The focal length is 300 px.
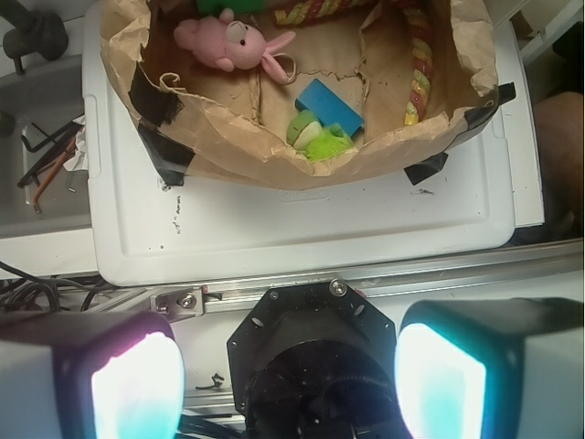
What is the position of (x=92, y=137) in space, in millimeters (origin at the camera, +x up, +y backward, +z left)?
(89, -304, 193)

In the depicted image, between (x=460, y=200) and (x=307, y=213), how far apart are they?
0.151 metres

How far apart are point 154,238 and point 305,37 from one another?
0.845ft

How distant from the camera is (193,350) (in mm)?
292

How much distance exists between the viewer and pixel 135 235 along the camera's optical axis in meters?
0.301

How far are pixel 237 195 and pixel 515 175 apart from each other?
0.281 m

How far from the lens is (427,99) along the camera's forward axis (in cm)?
29.0

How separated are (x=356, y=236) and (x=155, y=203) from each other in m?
0.202

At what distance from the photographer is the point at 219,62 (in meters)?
0.283

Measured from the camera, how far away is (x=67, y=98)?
0.318m

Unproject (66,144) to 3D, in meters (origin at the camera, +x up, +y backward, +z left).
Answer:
(0.087, -0.314, 0.231)

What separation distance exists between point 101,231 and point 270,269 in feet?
0.575

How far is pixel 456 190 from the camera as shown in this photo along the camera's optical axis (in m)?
0.290

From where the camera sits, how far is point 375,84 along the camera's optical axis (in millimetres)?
300

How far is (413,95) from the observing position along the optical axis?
293 mm

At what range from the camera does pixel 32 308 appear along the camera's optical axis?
301 millimetres

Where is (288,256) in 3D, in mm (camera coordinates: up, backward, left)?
(-32, -293, -10)

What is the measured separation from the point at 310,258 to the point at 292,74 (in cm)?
18.6
